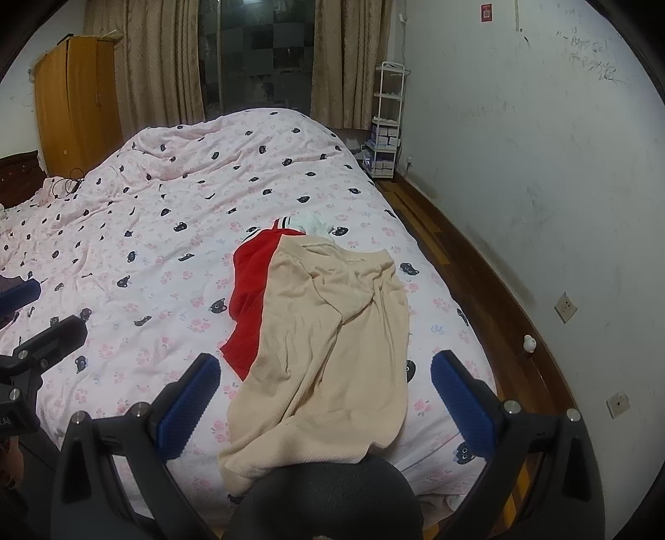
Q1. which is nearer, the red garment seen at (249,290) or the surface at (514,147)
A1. red garment seen at (249,290)

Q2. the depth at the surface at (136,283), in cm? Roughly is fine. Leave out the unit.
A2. 39

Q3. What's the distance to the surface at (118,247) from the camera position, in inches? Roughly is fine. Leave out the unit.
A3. 19

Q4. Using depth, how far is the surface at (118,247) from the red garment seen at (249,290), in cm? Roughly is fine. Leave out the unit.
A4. 44

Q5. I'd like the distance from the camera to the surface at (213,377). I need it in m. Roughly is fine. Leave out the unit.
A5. 0.10

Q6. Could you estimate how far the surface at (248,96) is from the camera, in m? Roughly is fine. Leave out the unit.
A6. 1.65

